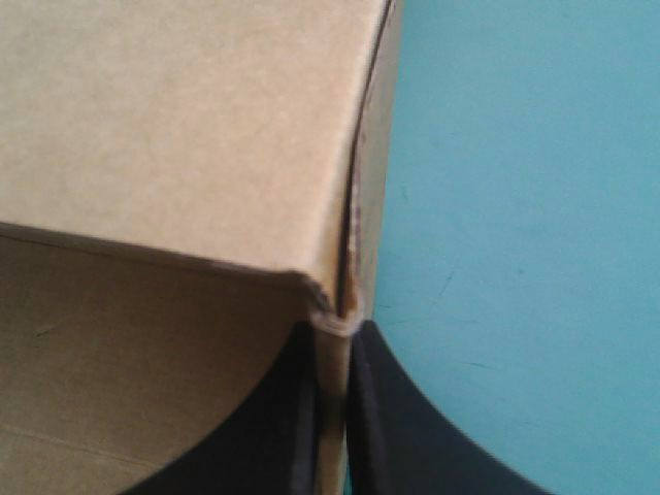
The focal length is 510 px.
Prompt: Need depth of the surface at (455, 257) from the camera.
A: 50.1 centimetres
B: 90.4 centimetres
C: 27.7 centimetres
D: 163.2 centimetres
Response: C

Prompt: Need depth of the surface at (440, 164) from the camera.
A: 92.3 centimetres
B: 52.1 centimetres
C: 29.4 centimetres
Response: C

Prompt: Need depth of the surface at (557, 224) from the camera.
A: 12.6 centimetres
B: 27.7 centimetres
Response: B

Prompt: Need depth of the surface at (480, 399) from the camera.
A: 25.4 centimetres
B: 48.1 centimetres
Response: A

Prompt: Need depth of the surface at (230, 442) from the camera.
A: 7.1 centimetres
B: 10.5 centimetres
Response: A

